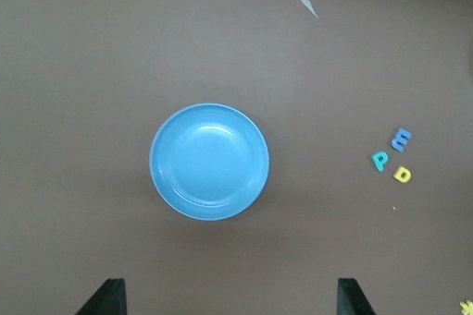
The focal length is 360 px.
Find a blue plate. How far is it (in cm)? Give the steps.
Location: (209, 163)
Endpoints: (149, 162), (269, 162)
Size in the image = 269 - 149 = 120 px
Physical size ≈ 20.0 cm
Distance from the camera = focal length · physical size / size in the image = 360 · 20.0 / 120 = 60.0 cm
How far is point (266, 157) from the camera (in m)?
0.604
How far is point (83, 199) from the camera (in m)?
0.617
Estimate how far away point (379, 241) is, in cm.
65.8
